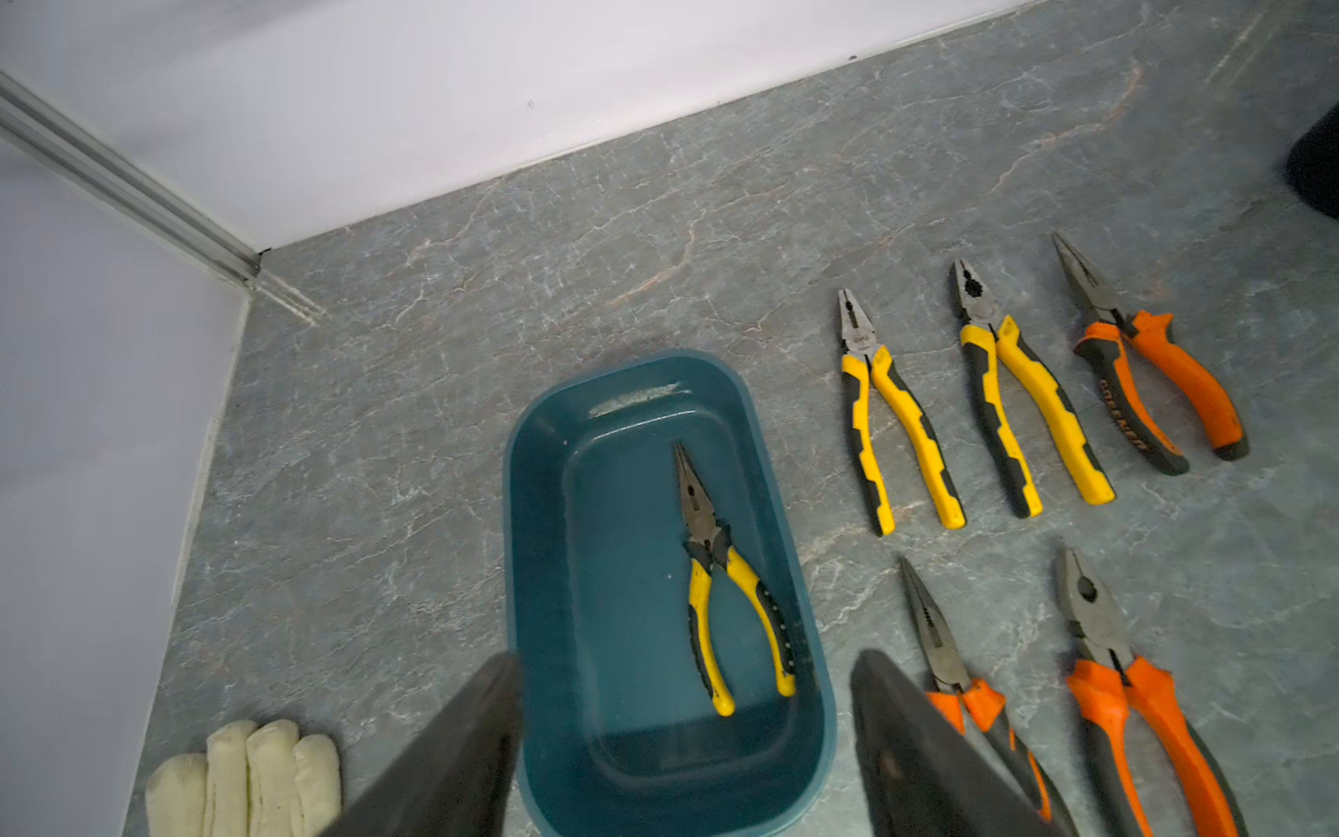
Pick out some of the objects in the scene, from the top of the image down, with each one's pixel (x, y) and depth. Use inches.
yellow black pliers: [986, 335], 12.7 in
orange black pliers: [1101, 345], 12.0 in
yellow black pliers: [865, 361], 13.2 in
yellow black pliers: [708, 544], 12.3 in
orange black pliers: [1109, 680], 9.6 in
orange black pliers: [955, 688], 10.4 in
teal plastic tray: [623, 734], 11.5 in
white glove: [266, 781], 12.6 in

